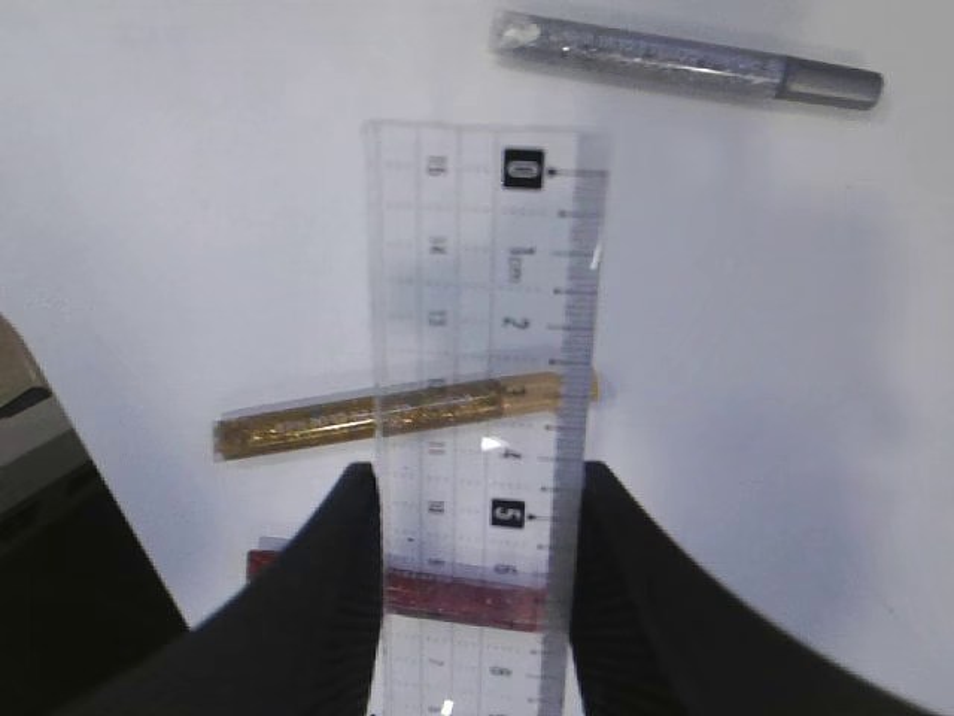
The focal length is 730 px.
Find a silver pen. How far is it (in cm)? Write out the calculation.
Location: (684, 60)
Opposite edges: (493, 32), (880, 95)
Size in the image = √((880 - 493)² + (95 - 32)²) = 392 px
True size ≈ 13.0 cm
Depth = focal length · true size / size in the image = 730 · 13.0 / 392 = 24.2 cm
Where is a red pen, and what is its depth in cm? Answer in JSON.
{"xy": [449, 592], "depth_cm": 11.8}
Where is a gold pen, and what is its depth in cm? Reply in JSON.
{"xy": [401, 412], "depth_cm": 10.9}
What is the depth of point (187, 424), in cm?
25.9
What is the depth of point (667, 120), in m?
0.26
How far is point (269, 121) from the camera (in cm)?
26.0
